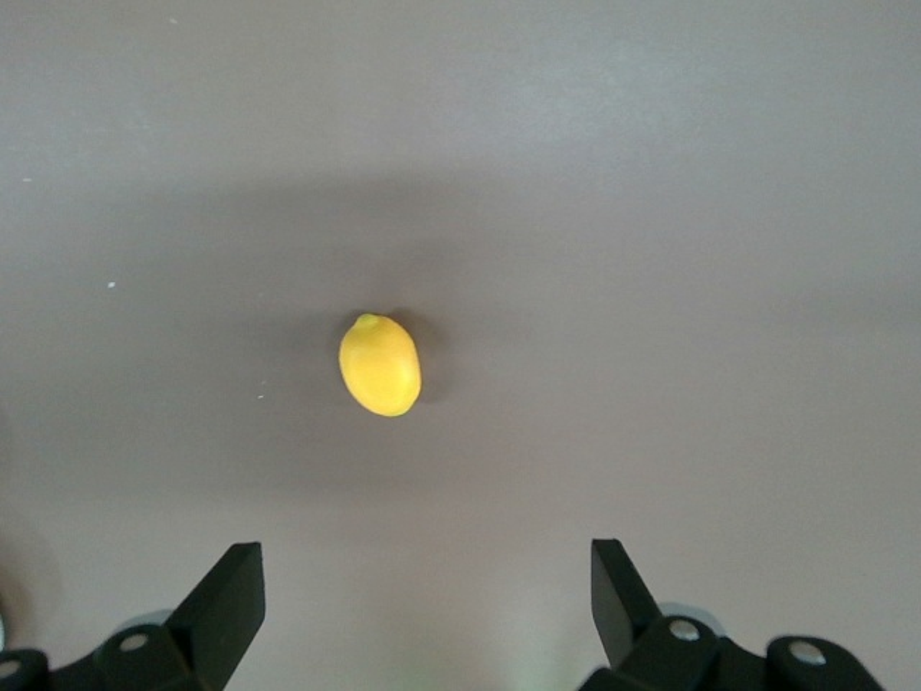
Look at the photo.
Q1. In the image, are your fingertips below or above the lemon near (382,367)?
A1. Below.

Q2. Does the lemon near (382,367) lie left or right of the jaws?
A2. Left.

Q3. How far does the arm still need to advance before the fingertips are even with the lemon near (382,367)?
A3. 28.5 cm.

